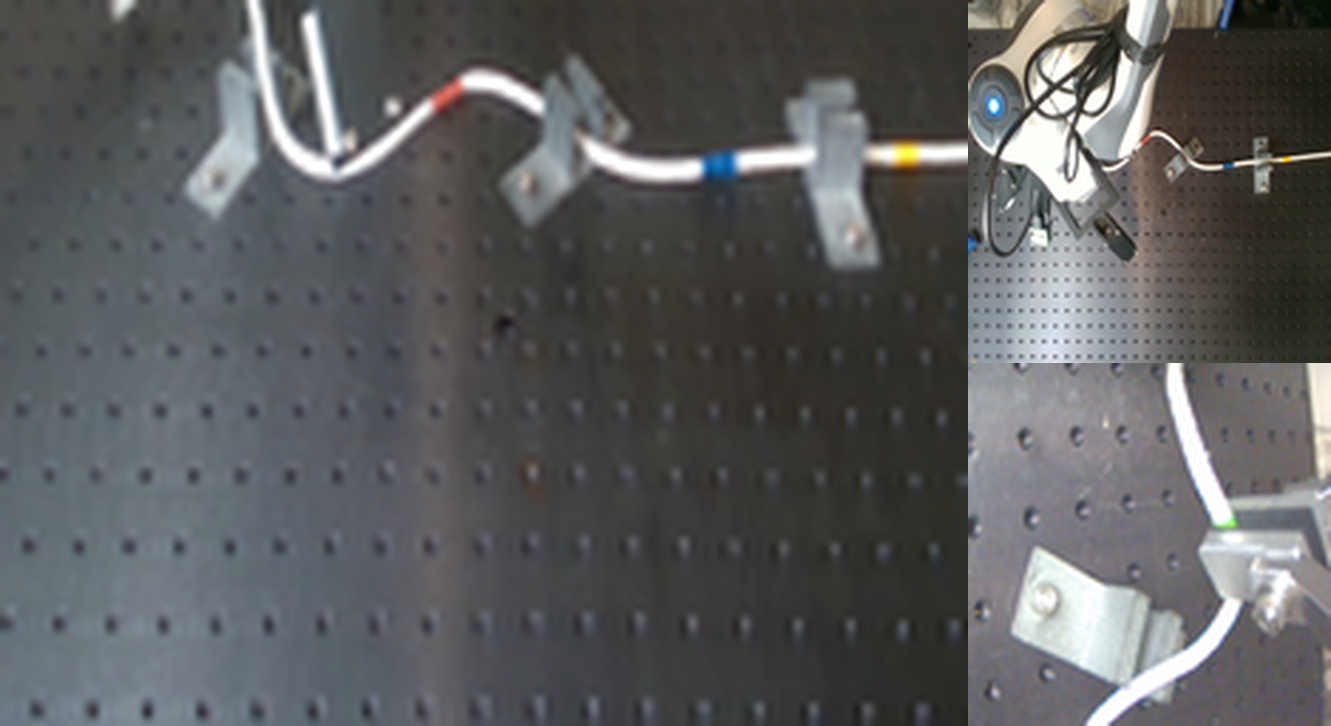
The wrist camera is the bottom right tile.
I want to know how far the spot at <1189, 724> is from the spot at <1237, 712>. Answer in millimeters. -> roughly 42 mm
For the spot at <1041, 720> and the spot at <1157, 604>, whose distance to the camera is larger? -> The farther one is the spot at <1157, 604>.
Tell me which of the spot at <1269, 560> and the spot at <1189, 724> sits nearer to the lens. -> I'd say the spot at <1269, 560>.
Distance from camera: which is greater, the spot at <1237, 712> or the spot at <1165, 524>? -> It's the spot at <1237, 712>.
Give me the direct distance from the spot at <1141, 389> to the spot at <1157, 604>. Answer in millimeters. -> Best guess: 80 mm.
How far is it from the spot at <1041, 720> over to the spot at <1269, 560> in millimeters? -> The distance is about 110 mm.
